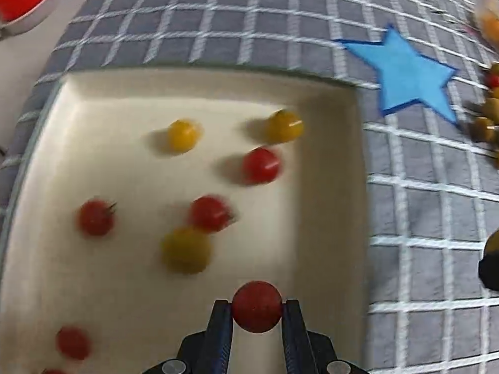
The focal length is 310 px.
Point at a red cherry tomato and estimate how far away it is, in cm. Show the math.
Pixel: (258, 302)
Edges: (255, 332), (257, 281)
Apparent size = √((257 − 255)² + (332 − 281)²) = 51 px
Physical size ≈ 2.0 cm
Distance = focal length × physical size / apparent size = 310 × 2.0 / 51 = 12.2 cm
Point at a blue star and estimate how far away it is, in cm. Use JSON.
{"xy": [411, 78], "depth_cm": 22.4}
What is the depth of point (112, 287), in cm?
16.5
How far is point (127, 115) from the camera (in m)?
0.196
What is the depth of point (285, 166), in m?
0.191
